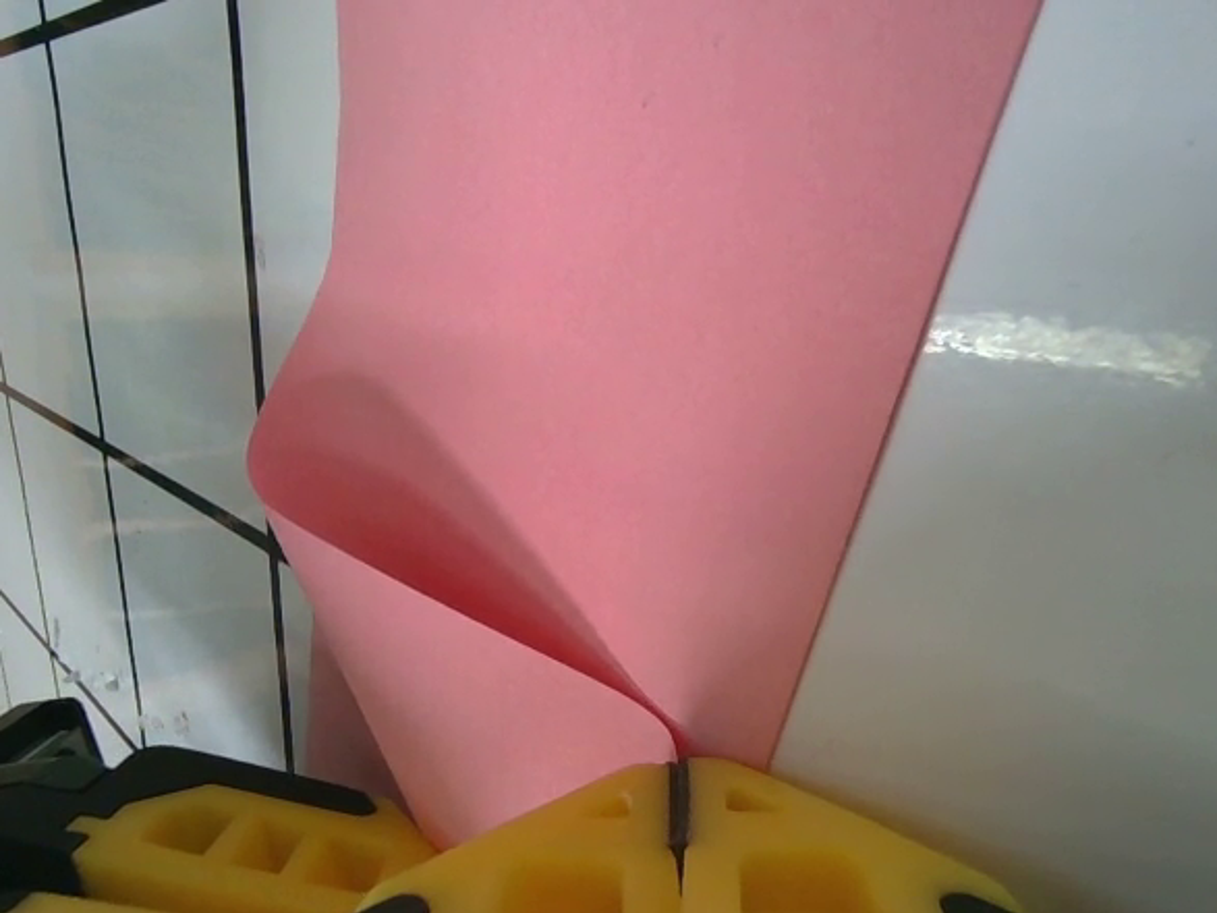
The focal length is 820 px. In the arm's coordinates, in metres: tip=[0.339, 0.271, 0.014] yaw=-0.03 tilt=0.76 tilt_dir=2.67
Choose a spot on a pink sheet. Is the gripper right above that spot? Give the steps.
Pink sheet: pixel (573, 424)
Where the gripper would land: (701, 796)
Gap right in the picture ~ -0.016 m
Gap up in the picture ~ 0.044 m
Picture right, in the arm's axes = (cos(yaw), sin(yaw)) = (cos(-0.03), sin(-0.03)) = (1.000, -0.030)
Picture up, in the arm's axes = (-sin(yaw), cos(yaw)) = (0.030, 1.000)
Move = gap right * picture right + gap up * picture up = -0.016 * (1.000, -0.030) + 0.044 * (0.030, 1.000) = (-0.015, 0.044) m
Target = tip + move = (0.339, 0.271) + (-0.015, 0.044) = (0.324, 0.315) m
Length of the move = sqrt((-0.015)**2 + 0.044**2) = 0.046 m
Lined up (within 0.02 m)? 0.046 >= 0.02, so no
